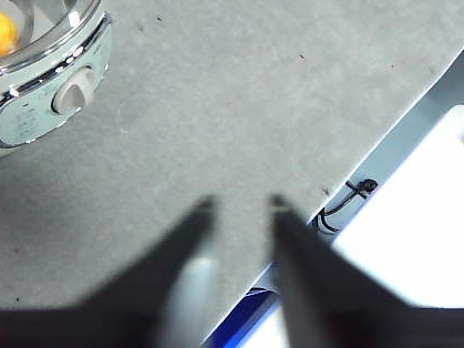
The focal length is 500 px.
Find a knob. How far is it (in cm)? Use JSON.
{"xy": [73, 96], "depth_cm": 35.3}
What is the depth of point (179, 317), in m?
0.084
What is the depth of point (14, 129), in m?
0.338
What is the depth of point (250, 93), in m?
0.520
